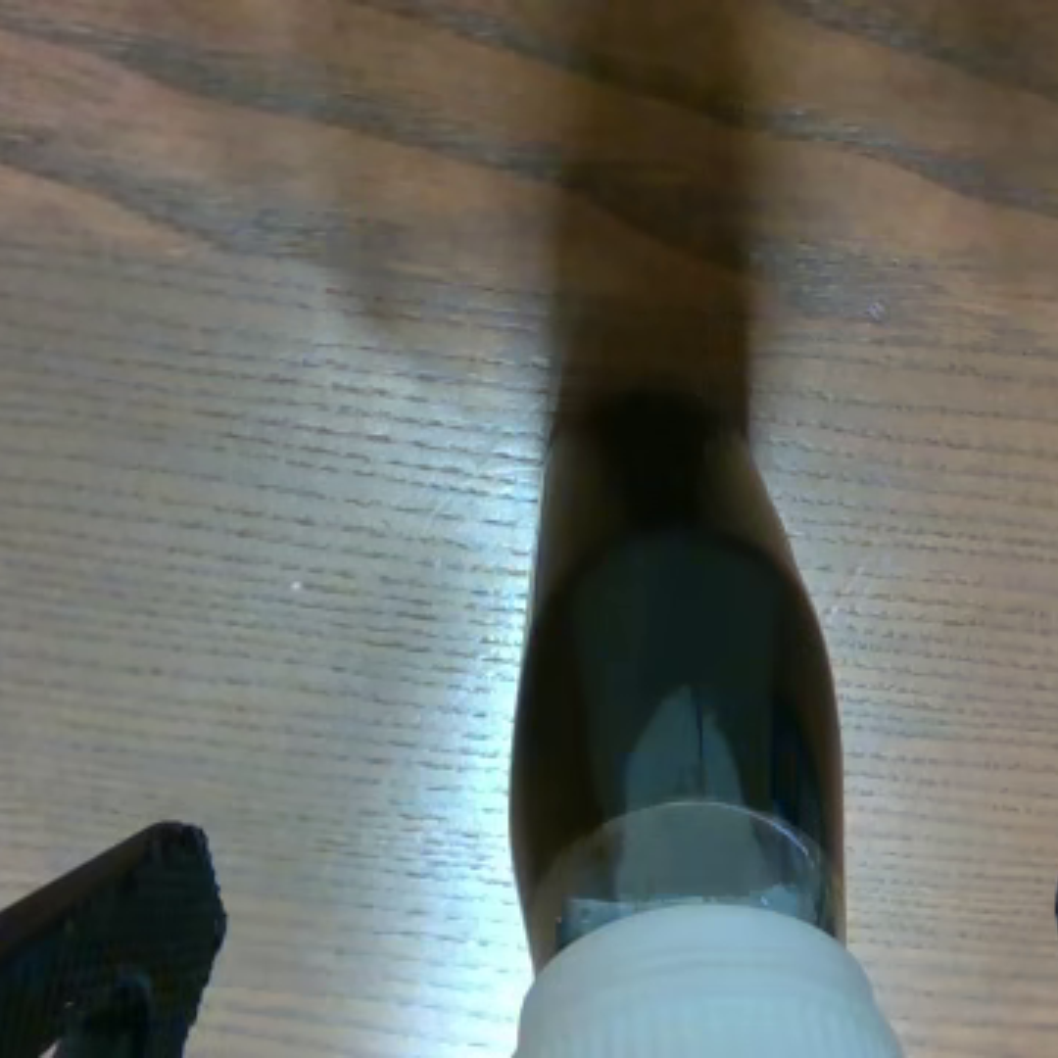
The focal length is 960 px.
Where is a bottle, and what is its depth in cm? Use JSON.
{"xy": [677, 759], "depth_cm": 8.2}
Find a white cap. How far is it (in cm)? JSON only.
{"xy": [703, 980], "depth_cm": 6.3}
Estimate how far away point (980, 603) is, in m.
0.169
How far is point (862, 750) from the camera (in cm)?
18.3
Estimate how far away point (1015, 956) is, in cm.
20.9
